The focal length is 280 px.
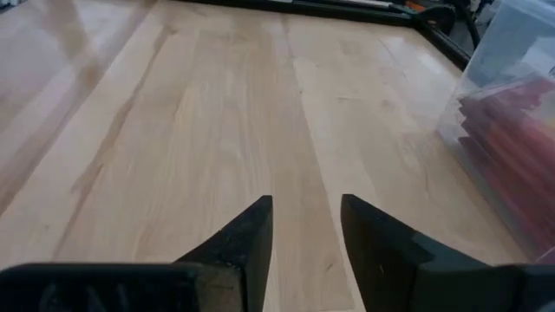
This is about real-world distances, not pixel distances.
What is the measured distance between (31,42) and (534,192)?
0.557 metres

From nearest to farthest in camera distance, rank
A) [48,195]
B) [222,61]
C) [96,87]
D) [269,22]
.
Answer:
1. [48,195]
2. [96,87]
3. [222,61]
4. [269,22]

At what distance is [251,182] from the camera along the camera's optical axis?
236mm

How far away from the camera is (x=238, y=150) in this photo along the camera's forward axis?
0.261 meters

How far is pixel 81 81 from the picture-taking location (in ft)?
0.996

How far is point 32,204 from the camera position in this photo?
0.194m

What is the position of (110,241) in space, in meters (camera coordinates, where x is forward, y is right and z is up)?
(0.183, -0.111, -0.056)

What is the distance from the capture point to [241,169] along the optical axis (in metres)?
0.244

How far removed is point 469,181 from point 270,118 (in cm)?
21.1

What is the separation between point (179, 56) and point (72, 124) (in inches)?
6.62

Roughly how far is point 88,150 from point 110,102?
0.070 m

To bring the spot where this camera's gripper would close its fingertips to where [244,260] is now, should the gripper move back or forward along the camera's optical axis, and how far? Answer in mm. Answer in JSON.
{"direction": "back", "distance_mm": 50}

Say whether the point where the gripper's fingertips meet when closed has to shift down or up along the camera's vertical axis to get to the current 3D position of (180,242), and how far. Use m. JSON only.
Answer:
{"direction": "down", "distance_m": 0.039}

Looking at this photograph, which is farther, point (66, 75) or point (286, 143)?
point (66, 75)

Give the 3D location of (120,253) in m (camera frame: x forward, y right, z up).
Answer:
(0.178, -0.102, -0.062)

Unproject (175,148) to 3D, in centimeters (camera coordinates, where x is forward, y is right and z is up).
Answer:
(25.1, -9.3, 0.8)

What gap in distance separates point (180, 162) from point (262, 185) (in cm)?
7.3

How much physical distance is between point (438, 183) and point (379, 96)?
0.148 metres

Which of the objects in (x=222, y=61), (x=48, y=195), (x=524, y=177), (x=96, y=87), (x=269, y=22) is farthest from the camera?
(x=269, y=22)

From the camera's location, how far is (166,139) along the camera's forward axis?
10.14 inches

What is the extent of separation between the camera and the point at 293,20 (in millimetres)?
535

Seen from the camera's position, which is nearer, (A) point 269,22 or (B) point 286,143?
(B) point 286,143

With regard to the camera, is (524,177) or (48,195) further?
(524,177)

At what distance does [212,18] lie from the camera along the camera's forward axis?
486mm

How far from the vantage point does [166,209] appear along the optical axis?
0.676 ft

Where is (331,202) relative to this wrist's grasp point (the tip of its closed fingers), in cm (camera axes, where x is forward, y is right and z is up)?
(12.3, 3.3, -1.9)

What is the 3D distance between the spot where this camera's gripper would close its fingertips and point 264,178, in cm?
13.4
